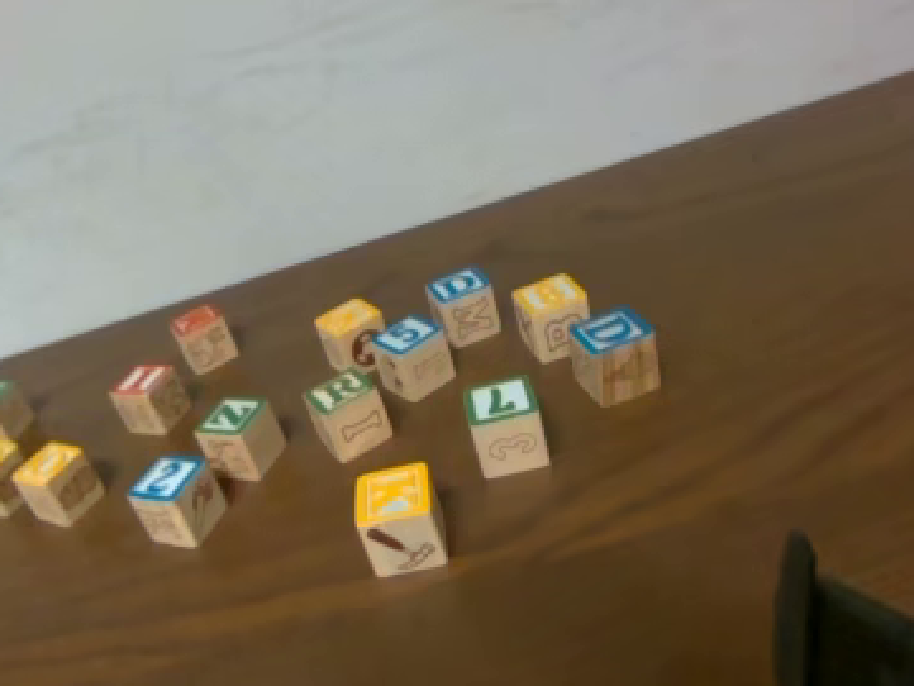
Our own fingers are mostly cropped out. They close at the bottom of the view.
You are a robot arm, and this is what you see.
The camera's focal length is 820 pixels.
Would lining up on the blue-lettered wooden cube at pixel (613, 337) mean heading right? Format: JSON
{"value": true}
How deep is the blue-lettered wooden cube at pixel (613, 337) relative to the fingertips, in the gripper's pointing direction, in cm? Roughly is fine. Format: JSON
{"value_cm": 27}
